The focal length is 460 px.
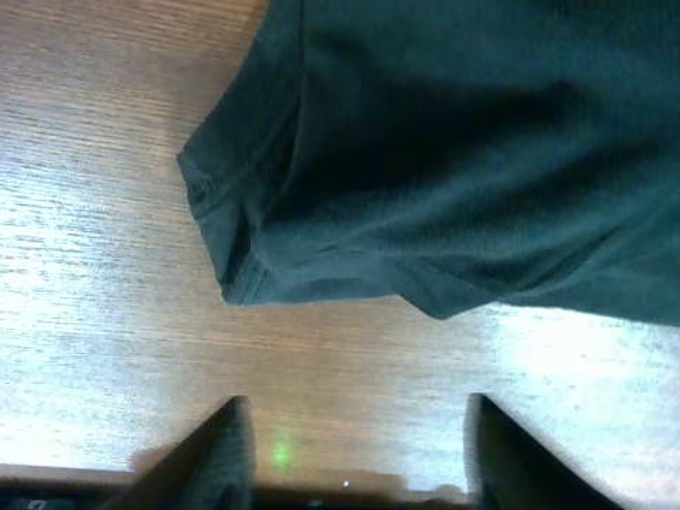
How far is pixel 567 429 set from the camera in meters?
0.285

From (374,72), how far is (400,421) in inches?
8.02

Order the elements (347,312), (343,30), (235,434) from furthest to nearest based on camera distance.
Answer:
(347,312) > (343,30) > (235,434)

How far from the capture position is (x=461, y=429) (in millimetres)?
285

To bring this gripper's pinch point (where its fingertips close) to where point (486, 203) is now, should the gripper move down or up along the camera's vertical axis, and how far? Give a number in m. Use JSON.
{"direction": "up", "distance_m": 0.054}

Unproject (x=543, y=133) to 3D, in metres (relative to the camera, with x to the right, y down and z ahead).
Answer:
(0.076, -0.045, 0.168)

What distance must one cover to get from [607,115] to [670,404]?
0.207 metres

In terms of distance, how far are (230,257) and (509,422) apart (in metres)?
0.150

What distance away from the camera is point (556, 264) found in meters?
0.191

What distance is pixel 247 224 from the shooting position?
0.191 m

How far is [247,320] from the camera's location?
238 mm

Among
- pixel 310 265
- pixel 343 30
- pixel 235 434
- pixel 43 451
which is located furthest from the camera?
pixel 43 451

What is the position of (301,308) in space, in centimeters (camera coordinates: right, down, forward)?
(-1.9, 2.7, 23.3)

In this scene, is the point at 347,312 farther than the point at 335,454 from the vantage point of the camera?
No

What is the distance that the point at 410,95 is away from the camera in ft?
0.560

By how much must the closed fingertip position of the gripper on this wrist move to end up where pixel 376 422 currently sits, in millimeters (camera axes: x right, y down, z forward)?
(18, 69, 185)

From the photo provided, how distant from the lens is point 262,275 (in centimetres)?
20.1

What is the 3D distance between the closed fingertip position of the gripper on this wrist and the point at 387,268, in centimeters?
10.7

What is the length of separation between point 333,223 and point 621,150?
11.5 centimetres

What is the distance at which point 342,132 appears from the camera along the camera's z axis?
0.568 feet

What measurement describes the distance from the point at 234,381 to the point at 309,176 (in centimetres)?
14.1

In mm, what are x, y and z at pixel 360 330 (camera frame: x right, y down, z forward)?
(11, 40, 241)

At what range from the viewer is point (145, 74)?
17.4 centimetres

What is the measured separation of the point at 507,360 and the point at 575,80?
0.151 m

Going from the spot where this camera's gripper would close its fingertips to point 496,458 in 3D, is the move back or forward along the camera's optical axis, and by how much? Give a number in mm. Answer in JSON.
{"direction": "back", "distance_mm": 23}

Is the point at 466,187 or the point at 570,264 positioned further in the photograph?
the point at 570,264
